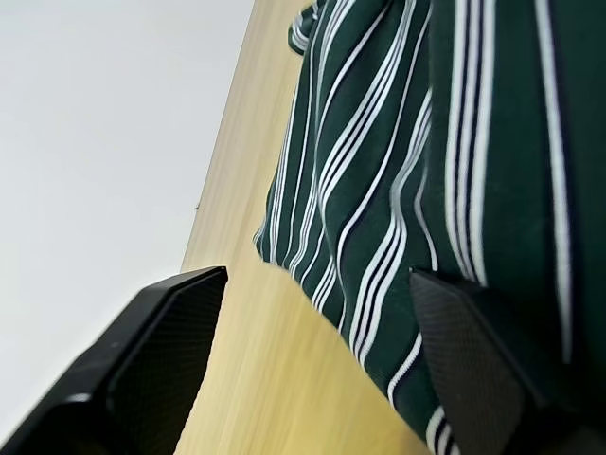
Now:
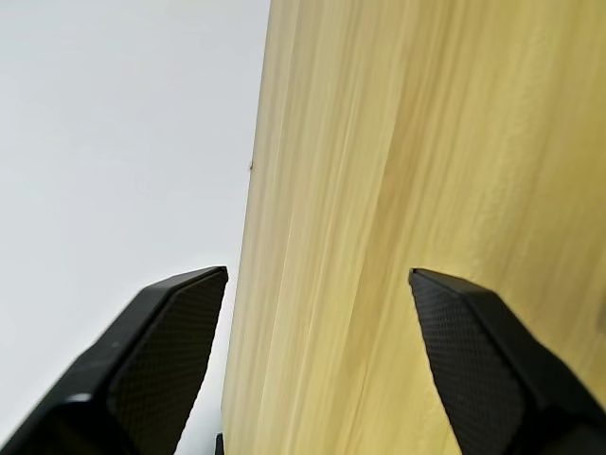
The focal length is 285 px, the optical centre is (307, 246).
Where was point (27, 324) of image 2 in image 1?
out of view
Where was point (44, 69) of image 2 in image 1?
out of view
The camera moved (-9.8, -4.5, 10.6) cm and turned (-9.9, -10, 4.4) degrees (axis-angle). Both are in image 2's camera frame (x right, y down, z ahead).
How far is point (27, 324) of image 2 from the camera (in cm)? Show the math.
In image 1: out of view, so can't triangulate
Depth by eye: about 55.2 cm
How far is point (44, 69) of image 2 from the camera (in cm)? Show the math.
In image 1: out of view, so can't triangulate
Depth by eye: about 45.0 cm
